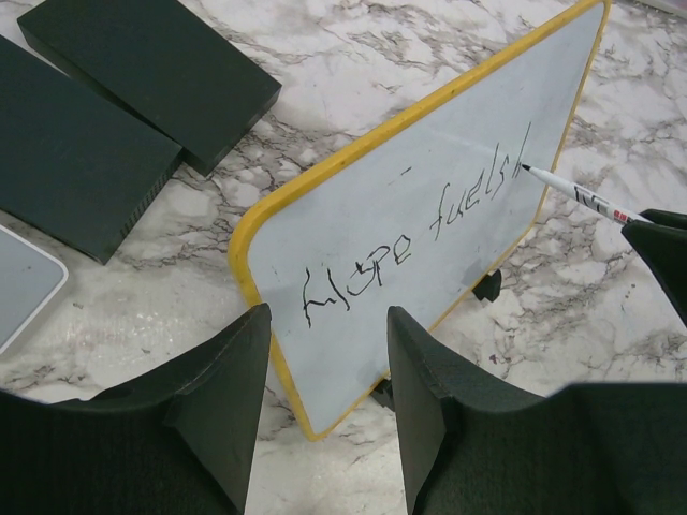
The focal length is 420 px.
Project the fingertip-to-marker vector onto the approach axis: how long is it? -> Still 11.5 centimetres.
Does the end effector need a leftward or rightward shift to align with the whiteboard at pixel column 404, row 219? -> I'd say right.
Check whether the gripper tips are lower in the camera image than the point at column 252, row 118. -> Yes.
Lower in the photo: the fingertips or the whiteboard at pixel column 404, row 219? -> The fingertips are lower in the photo.
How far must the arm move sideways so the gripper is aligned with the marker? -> Just about 18.4 centimetres right.
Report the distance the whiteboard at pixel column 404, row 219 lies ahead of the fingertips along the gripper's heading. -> Approximately 7.7 centimetres.
